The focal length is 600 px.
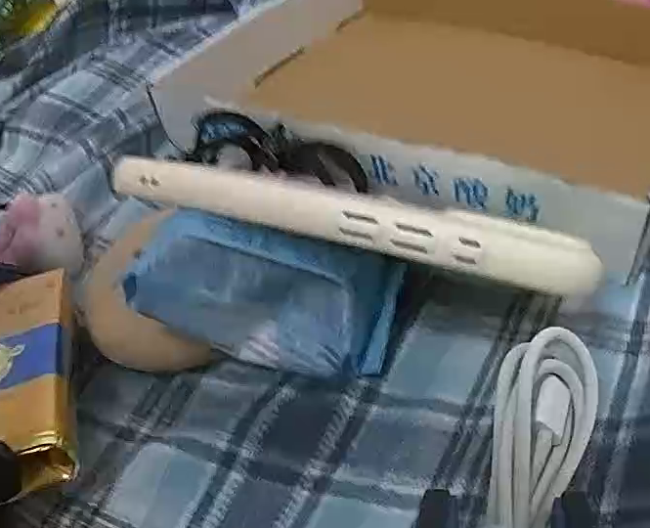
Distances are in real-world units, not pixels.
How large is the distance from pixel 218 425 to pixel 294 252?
58 millimetres

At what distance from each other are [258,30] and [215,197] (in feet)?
0.682

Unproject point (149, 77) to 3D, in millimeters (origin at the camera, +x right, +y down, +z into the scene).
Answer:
(-126, -128, 391)

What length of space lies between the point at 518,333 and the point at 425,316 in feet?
0.102

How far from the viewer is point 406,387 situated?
0.177m

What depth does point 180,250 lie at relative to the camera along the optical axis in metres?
0.164

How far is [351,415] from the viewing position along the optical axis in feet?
0.567

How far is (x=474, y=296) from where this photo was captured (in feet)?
0.652

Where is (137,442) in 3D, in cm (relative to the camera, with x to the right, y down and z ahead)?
(-6.2, 5.3, 18.0)

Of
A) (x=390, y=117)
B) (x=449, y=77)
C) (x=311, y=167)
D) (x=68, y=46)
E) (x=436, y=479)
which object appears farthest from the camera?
(x=68, y=46)

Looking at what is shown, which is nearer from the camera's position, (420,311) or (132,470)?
(132,470)

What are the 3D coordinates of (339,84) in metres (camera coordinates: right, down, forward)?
(0.004, -0.100, 0.329)

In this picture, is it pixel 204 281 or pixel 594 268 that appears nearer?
pixel 594 268

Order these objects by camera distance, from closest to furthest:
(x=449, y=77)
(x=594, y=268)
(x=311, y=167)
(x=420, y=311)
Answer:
1. (x=594, y=268)
2. (x=420, y=311)
3. (x=311, y=167)
4. (x=449, y=77)

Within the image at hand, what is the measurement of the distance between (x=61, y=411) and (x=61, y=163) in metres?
0.196

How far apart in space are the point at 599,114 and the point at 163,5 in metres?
0.369

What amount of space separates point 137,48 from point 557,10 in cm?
28.8

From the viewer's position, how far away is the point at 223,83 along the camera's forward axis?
1.069 ft

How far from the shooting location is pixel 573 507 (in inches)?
3.94

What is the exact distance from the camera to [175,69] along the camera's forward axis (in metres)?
0.296

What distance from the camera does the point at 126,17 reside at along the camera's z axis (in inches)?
18.46

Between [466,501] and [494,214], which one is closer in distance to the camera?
[466,501]

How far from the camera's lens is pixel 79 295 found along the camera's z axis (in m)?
0.242
